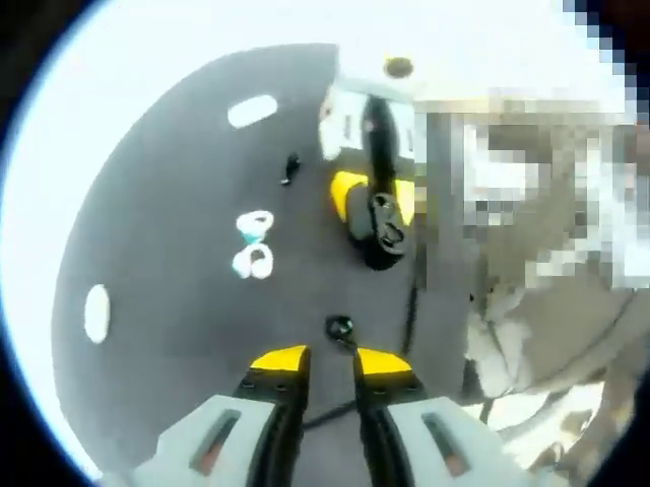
Question: hey which is further back, the black earphone at 339,328 or the grey desk at 174,254
Return JSON.
Answer: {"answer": "grey desk"}

Question: Please tell me the depth of the surface at 246,317 as seen from the camera. (in cm) Return JSON.
Answer: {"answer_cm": 14.2}

Question: The surface at 288,208: less than 30 cm from camera? Return JSON.
Answer: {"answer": true}

Question: Estimate how far from the lens the surface at 328,203 is. (in cm) Return JSON.
Answer: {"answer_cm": 17.7}

Question: Work out how far the surface at 278,123 is from the camera's viewpoint. (in cm) Return JSON.
Answer: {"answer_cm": 22.2}

Question: How far does the surface at 255,319 lie from the point of view of this shot (cm)? Return JSON.
Answer: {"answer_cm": 14.2}

Question: How far back from the lens is the surface at 372,248 (cm)? Return JSON.
Answer: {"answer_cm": 13.4}

Question: How far does the camera sit from the surface at 328,346 (cm)? Return JSON.
Answer: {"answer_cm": 13.5}

